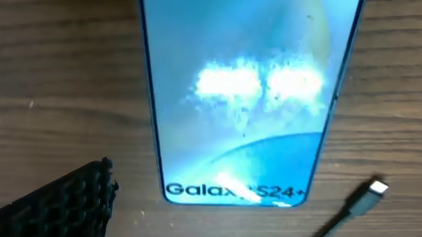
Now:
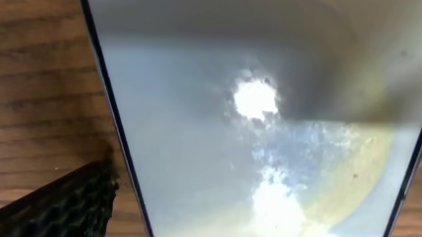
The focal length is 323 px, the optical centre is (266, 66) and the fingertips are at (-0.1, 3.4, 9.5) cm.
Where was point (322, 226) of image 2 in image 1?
[282, 122]
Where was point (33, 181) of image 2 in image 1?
[64, 89]
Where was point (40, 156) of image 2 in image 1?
[74, 67]
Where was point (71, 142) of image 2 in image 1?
[100, 56]
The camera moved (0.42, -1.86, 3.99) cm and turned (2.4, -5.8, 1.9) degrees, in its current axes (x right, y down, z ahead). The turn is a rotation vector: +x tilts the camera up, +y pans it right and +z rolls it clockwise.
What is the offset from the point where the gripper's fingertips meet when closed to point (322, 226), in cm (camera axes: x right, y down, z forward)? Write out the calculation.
Match in image 1: (282, 122)
Lens distortion: small
With the camera's turn undone = (282, 122) rotated by (-2.4, 5.8, -1.9) degrees = (317, 136)
Disparity in y = 136 − 226 = -90 px
Pixels from centre = 136 − 66 = 70 px
Depth = (focal length × move down − pixels from centre × move ahead) ÷ disparity = (323 × (-1.86) − 70 × 3.99) ÷ (-90) = (-600.78 − 279.3) ÷ (-90) = -880.08 ÷ (-90) = 9.8 cm
Right of the camera = (x − centre x) × depth ÷ focal length = (322 − 266) × 9.8 ÷ 323 = 1.7 cm
Down from the camera = (y − centre y) × depth ÷ focal length = (226 − 66) × 9.8 ÷ 323 = 4.9 cm
From the fingertips = (right, down, depth) − fingertips = (1.7, 4.9, 9.8) − (-0.1, 3.4, 9.5) = (1.8, 1.5, 0.3) cm
If I closed now, would that point be between the fingertips? maybe
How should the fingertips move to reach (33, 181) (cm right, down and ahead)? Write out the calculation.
Match in image 1: (64, 89)
Lens distortion: small
With the camera's turn undone = (64, 89) rotated by (-2.4, 5.8, -1.9) degrees = (107, 107)
Disparity in x = 107 − 33 = 74 px
Pixels from centre = 107 − 266 = -159 px
Depth = (focal length × move right − pixels from centre × move ahead) ÷ disparity = (323 × 0.42 − (-159) × 3.99) ÷ 74 = (135.66 − (-634.41)) ÷ 74 = 770.07 ÷ 74 = 10.4 cm
Right of the camera = (x − centre x) × depth ÷ focal length = (33 − 266) × 10.4 ÷ 323 = -7.5 cm
Down from the camera = (y − centre y) × depth ÷ focal length = (181 − 66) × 10.4 ÷ 323 = 3.7 cm
From the fingertips = (right, down, depth) − fingertips = (-7.5, 3.7, 10.4) − (-0.1, 3.4, 9.5) = (-7.4, 0.3, 0.9) cm
If I closed now, would that point be between the fingertips? no
